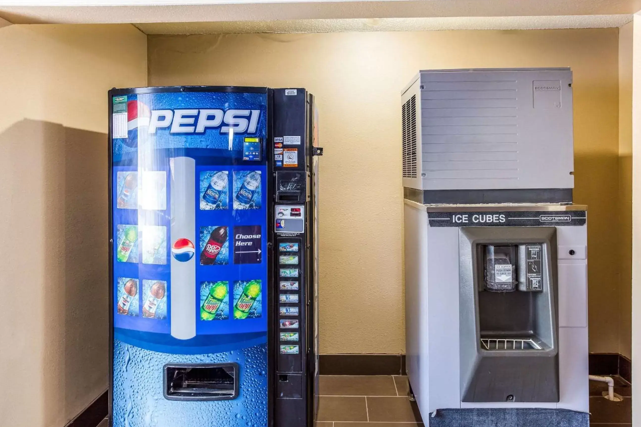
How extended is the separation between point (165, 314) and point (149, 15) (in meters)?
1.18

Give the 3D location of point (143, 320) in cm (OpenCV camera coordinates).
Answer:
(-75, 45, 230)

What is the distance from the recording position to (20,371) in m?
2.21

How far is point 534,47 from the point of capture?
11.2ft

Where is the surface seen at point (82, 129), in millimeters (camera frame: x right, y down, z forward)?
(-1202, -424, 2758)

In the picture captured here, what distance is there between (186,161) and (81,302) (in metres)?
1.06

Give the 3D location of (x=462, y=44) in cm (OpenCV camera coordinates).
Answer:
(90, -107, 342)

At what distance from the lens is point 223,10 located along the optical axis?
1936mm

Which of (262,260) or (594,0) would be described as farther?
(262,260)

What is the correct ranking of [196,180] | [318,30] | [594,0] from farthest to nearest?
[318,30] → [196,180] → [594,0]

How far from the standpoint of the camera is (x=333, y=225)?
3.51 meters

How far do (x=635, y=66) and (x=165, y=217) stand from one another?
6.30 ft

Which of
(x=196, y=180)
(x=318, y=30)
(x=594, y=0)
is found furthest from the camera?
(x=318, y=30)

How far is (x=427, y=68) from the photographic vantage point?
11.3 ft

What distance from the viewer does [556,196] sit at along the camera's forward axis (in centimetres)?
241

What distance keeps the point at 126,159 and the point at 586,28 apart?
2889 millimetres

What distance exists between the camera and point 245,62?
11.5 feet

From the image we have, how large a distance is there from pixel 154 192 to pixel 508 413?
179 centimetres

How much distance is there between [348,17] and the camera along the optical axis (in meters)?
2.03

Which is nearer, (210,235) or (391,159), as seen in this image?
(210,235)

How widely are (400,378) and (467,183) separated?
1.62 metres

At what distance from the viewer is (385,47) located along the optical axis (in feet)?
11.3
